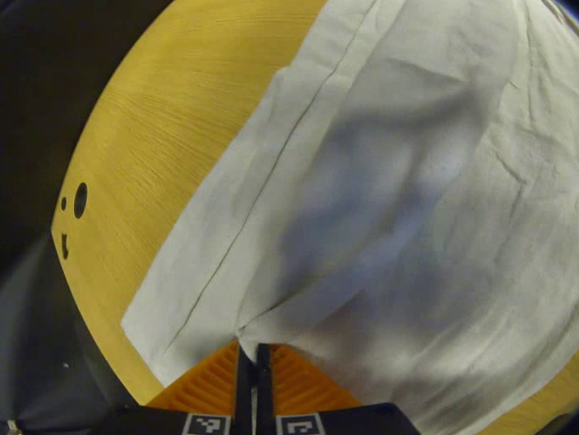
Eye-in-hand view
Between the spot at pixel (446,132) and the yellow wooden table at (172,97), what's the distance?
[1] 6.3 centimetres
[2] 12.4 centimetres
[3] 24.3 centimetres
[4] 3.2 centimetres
[3] 24.3 centimetres
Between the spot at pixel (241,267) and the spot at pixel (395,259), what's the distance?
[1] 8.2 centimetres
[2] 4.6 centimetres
[1] 8.2 centimetres
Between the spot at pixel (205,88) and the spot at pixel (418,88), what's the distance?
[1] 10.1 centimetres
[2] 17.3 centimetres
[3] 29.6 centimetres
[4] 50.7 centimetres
[2] 17.3 centimetres
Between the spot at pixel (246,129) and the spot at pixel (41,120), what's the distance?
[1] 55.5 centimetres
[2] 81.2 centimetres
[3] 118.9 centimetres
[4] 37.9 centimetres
[4] 37.9 centimetres
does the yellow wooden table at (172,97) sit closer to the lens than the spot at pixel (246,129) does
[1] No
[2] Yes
[1] No
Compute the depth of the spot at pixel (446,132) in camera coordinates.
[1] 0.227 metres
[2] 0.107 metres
[2] 0.107 metres
